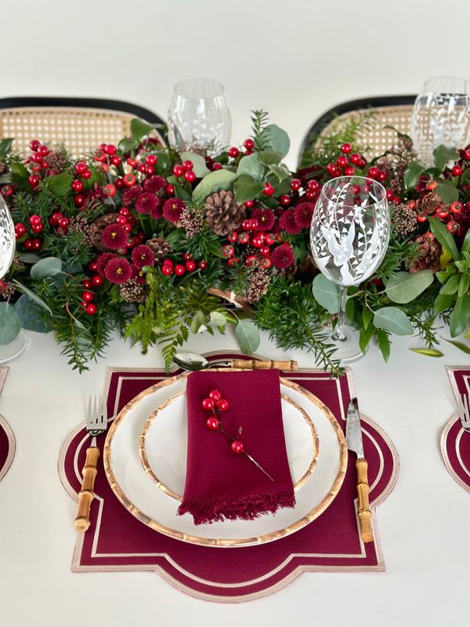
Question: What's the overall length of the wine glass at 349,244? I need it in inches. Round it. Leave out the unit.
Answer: 9

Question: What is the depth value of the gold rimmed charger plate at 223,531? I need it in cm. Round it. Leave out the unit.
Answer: 100

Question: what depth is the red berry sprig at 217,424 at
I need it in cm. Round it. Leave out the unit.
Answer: 109

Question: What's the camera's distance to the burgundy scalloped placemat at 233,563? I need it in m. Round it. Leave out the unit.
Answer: 0.99

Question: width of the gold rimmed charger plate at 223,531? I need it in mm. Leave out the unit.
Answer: 263

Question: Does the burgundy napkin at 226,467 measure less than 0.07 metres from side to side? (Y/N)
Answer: N

